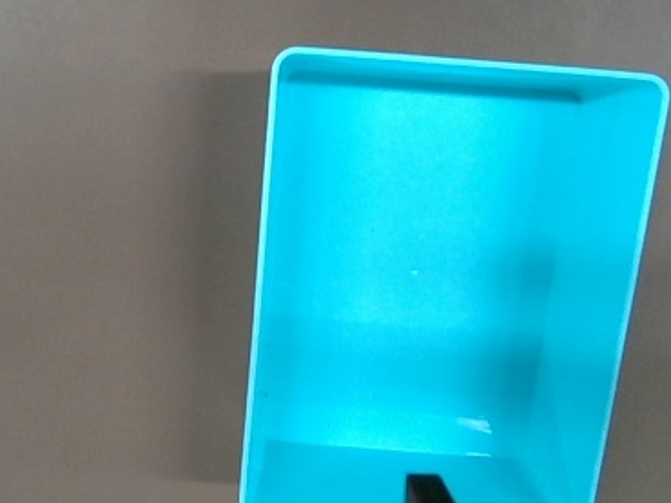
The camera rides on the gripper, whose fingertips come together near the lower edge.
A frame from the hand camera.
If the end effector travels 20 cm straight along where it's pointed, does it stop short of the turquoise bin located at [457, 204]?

Yes

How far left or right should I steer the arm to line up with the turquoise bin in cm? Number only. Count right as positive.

17

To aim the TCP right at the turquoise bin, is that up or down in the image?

up

